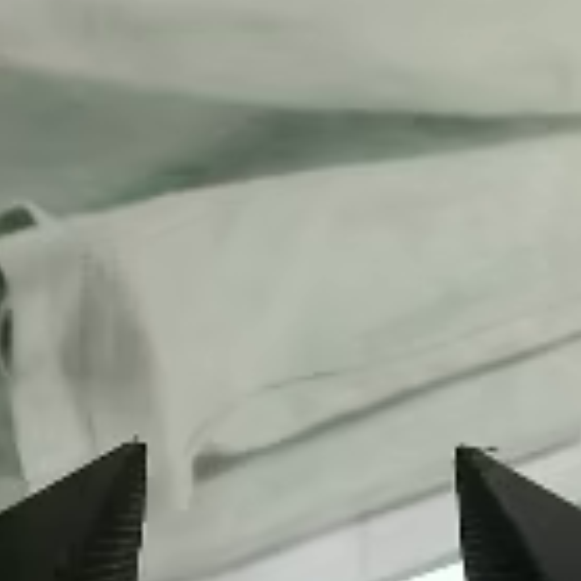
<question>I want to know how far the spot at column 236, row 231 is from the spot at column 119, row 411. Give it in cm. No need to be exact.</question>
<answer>Approx. 6 centimeters.</answer>
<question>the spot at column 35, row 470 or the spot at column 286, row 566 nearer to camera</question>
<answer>The spot at column 35, row 470.</answer>
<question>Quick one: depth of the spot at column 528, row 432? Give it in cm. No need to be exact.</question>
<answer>Approx. 35 centimeters.</answer>
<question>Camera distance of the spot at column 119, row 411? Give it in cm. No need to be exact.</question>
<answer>Approx. 25 centimeters.</answer>
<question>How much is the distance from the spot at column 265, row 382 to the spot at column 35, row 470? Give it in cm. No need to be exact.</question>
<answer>Approx. 7 centimeters.</answer>
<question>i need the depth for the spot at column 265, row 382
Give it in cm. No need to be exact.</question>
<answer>Approx. 28 centimeters.</answer>
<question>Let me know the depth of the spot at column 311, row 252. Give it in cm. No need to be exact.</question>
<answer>Approx. 28 centimeters.</answer>
